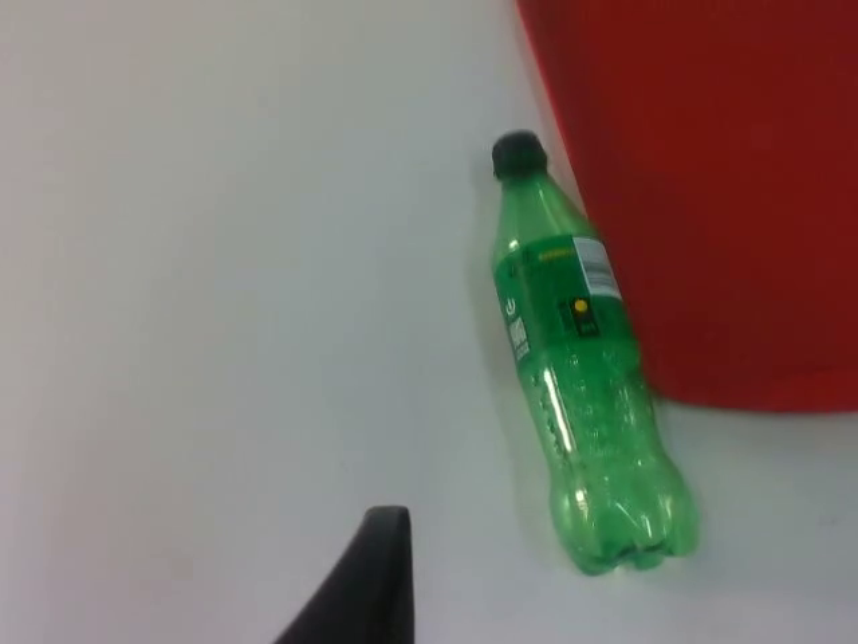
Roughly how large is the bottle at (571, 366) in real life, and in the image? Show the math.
Actual size ≈ 24.4 cm
Endpoints: (495, 145), (642, 568)
Size in pixels = √((642 - 495)² + (568 - 145)²) = 448 px
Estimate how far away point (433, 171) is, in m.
0.499
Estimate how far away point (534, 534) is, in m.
0.396
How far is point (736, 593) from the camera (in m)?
0.386
